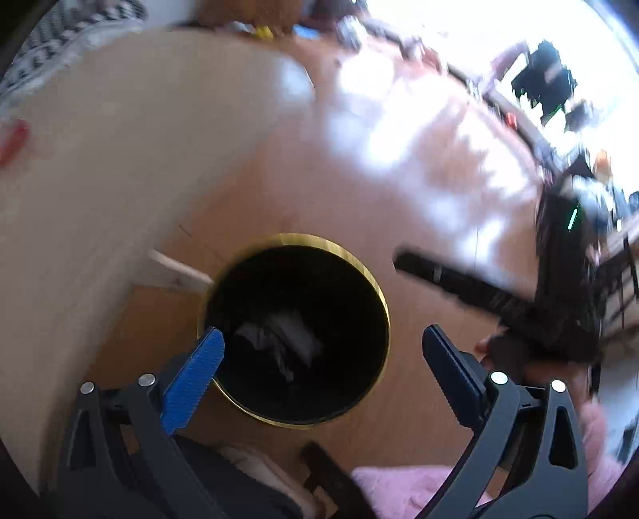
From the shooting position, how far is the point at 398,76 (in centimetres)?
138.7

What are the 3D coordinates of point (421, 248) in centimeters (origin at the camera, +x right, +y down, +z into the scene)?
(33.6, -3.6, 77.3)

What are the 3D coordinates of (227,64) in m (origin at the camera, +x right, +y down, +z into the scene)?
(-0.084, -0.176, 0.158)

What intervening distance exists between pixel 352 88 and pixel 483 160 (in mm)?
943

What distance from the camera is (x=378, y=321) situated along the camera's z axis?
0.352 metres

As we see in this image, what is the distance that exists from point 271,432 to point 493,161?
1907mm

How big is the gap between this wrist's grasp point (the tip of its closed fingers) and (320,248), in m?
0.207

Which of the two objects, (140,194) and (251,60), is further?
(251,60)

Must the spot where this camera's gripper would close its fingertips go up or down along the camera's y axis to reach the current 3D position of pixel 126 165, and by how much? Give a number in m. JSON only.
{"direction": "up", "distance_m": 0.087}

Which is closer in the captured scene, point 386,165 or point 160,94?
point 160,94

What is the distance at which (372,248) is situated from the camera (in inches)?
28.05

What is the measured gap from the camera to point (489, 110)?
1941 millimetres

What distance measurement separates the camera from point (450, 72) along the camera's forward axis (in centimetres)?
198.0

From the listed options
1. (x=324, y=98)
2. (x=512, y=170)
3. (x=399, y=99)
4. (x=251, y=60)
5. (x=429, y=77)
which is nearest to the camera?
(x=251, y=60)

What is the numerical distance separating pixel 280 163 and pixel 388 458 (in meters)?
0.944

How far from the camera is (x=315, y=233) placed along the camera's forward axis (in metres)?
0.680

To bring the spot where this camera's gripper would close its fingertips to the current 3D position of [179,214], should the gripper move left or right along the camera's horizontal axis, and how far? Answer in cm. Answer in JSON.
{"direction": "left", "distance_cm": 6.4}

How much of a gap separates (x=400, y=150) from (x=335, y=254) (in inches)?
33.04

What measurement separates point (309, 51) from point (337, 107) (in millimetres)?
736

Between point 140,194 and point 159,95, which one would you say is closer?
point 140,194

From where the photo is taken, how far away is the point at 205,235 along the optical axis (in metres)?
0.587

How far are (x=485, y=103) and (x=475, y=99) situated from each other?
0.313 meters

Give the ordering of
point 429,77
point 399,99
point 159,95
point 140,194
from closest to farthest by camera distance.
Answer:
1. point 140,194
2. point 159,95
3. point 399,99
4. point 429,77

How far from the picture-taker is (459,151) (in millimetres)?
1161

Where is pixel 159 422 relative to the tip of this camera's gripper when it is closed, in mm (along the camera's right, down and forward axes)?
(-44, 10, -85)

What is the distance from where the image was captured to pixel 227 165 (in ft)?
0.376

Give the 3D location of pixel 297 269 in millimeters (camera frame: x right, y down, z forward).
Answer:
(-36, 16, 382)
